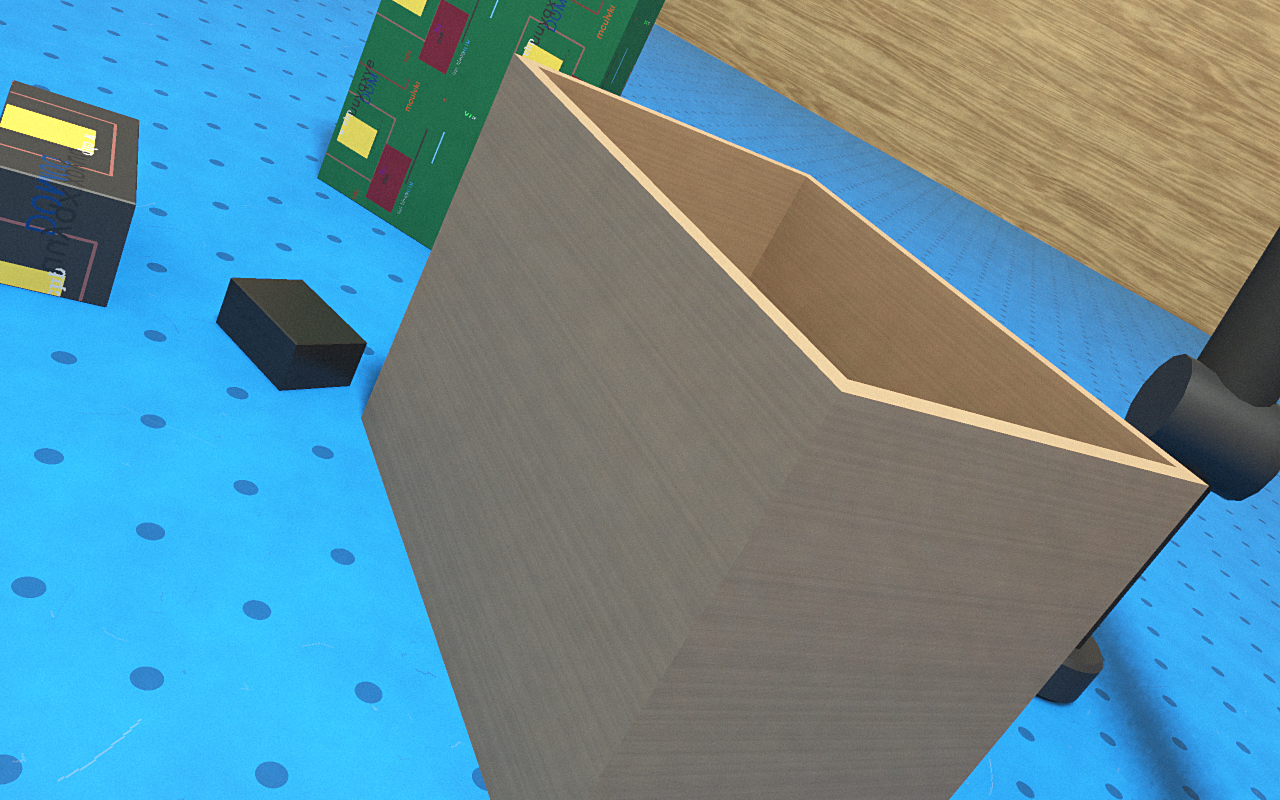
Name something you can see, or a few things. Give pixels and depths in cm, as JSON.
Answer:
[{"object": "block", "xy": [290, 333], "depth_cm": 57.0}]

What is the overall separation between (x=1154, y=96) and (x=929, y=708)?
3.38 metres

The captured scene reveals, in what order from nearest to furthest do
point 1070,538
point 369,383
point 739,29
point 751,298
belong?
point 751,298, point 1070,538, point 369,383, point 739,29

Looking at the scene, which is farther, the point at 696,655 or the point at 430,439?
the point at 430,439

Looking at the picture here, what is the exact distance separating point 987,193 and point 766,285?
312.5 centimetres

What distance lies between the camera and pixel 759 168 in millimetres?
591

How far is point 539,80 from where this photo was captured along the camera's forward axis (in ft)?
1.57

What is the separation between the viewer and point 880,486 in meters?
0.32

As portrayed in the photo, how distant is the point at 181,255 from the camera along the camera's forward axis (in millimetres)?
657

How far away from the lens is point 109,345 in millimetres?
539

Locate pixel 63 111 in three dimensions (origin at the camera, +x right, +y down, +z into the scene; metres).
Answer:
(-0.330, -0.165, 0.599)

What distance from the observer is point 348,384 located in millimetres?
613

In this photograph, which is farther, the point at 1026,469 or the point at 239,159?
the point at 239,159

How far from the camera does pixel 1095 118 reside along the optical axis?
3320 millimetres

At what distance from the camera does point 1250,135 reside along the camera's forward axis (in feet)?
10.45

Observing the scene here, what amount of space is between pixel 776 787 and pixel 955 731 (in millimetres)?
86

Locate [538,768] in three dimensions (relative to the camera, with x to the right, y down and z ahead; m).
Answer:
(-0.037, 0.133, 0.378)

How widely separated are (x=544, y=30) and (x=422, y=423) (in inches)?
15.41
